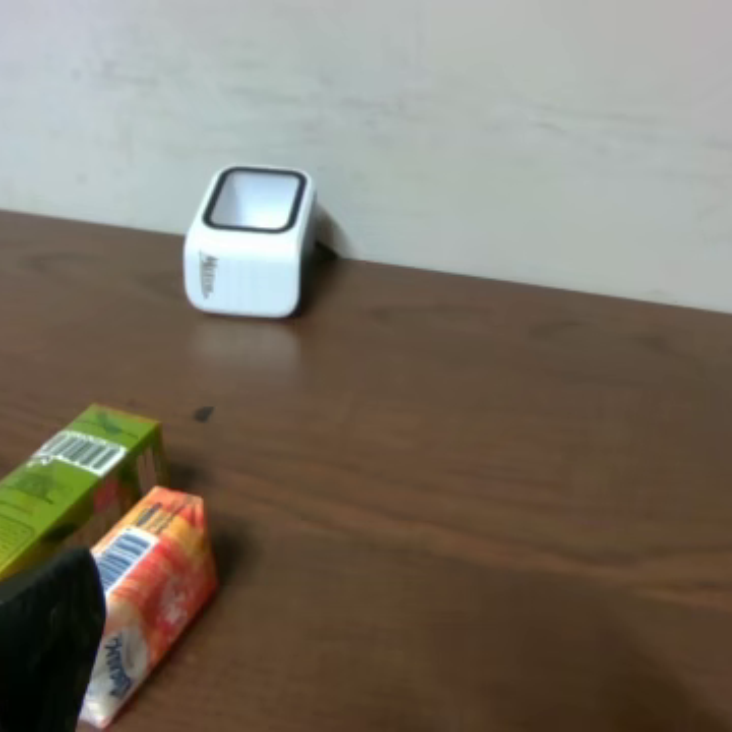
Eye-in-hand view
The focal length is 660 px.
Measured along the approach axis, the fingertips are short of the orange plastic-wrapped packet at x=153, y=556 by 12 cm.
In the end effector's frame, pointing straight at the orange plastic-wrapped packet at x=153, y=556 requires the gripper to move down.
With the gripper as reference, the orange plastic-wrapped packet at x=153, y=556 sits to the left.
